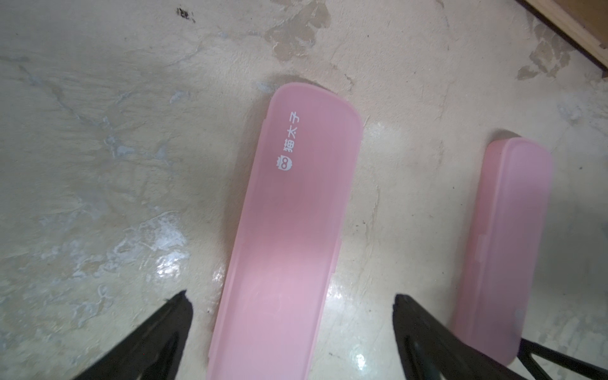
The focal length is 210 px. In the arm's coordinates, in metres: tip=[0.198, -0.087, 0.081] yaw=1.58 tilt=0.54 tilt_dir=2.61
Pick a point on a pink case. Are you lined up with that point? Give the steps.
Pink case: pixel (283, 259)
Going straight down, the gripper lands at: (273, 263)
Offset right in the picture ≈ 0.007 m
Offset up in the picture ≈ 0.002 m
Picture right, in the arm's axes = (cos(yaw), sin(yaw)) = (cos(1.58), sin(1.58)) = (-0.009, 1.000)
Picture up, in the arm's axes = (-sin(yaw), cos(yaw)) = (-1.000, -0.009)
Move = offset right × picture right + offset up × picture up = 0.007 × (-0.009, 1.000) + 0.002 × (-1.000, -0.009) = (-0.002, 0.007) m
New position = tip + move = (0.198, -0.087) + (-0.002, 0.007) = (0.196, -0.080) m
Length of the move = √((-0.002)² + 0.007²) = 0.007 m
Lined up (within 0.02 m)? 0.007 < 0.02, so yes
